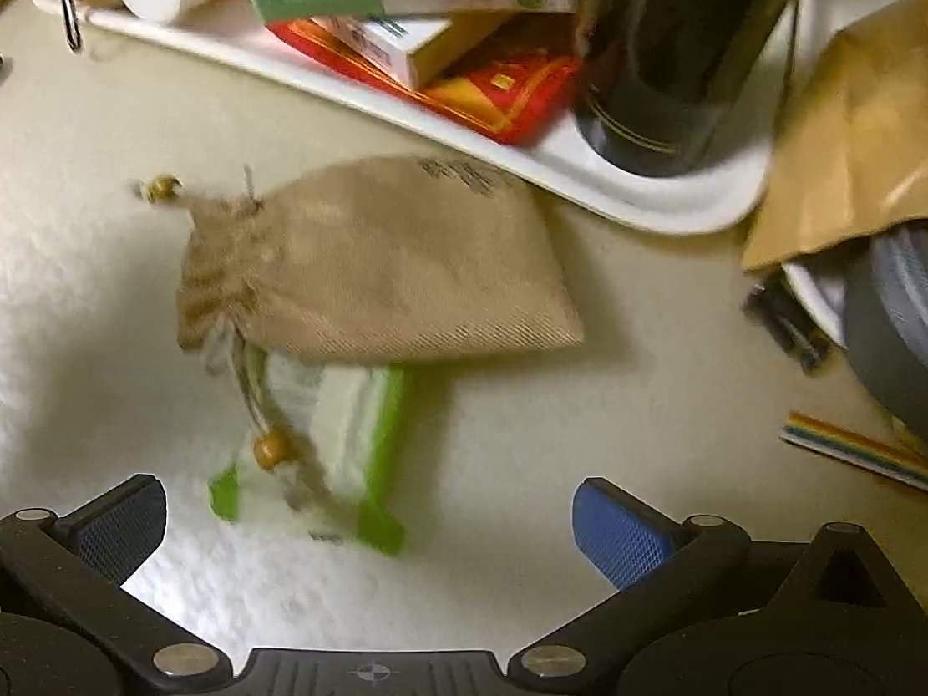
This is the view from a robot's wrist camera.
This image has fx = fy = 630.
Prompt: If the image were rotated by two quarter turns, would the white tray near (656, 195) sit on the left or right?
Response: left

Prompt: Would you need to add to the white tray near (656, 195)'s x-coordinate to reach the centre's x?
Response: no

